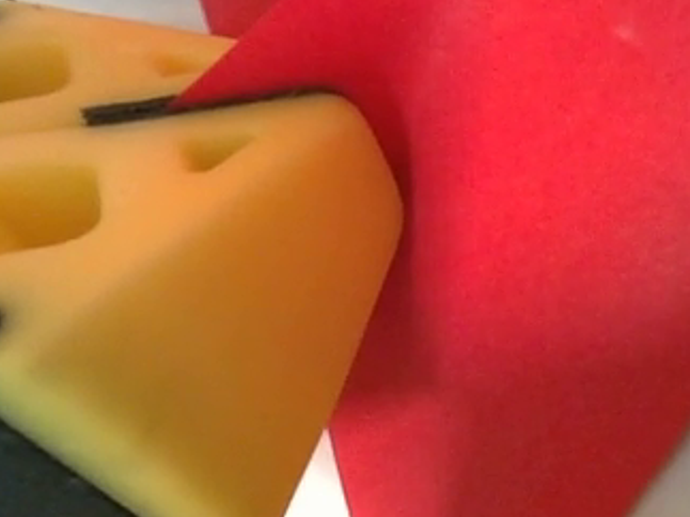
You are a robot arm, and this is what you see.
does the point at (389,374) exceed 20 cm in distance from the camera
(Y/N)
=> N
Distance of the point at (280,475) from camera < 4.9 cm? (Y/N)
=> N
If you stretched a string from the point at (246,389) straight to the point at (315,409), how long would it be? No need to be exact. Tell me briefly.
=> Roughly 1 cm.
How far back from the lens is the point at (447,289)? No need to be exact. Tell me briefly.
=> Close to 8 cm.
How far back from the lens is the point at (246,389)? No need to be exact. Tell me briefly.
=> Somewhere near 7 cm.
